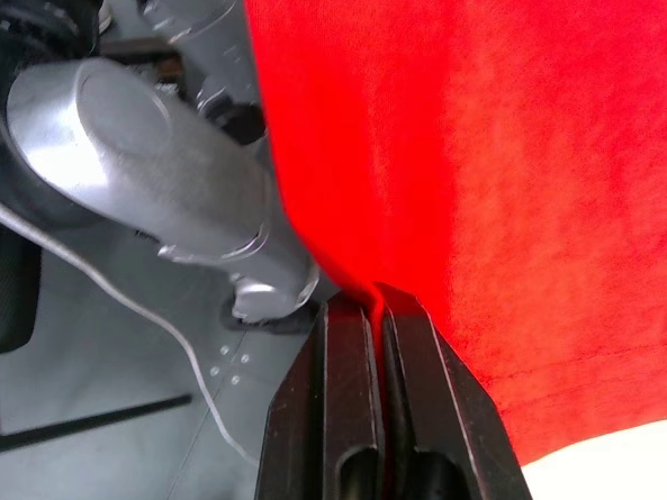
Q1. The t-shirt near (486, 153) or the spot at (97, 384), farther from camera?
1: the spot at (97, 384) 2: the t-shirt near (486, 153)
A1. 1: the spot at (97, 384)

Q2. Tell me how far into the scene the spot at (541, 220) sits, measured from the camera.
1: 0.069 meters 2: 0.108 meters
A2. 2: 0.108 meters

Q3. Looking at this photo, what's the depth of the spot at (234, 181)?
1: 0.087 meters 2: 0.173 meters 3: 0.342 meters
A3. 3: 0.342 meters

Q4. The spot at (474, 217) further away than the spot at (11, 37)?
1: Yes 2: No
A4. 2: No

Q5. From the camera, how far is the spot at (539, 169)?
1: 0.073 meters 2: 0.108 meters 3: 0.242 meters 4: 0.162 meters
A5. 2: 0.108 meters

